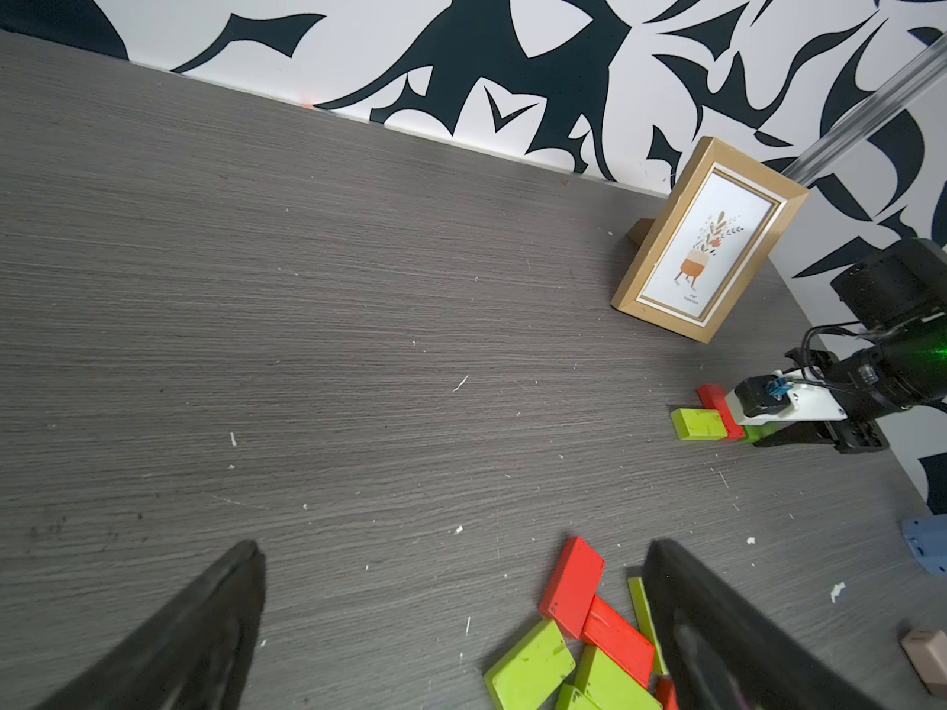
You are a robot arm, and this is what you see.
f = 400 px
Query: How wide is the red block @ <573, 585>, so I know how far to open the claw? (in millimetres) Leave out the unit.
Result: 36
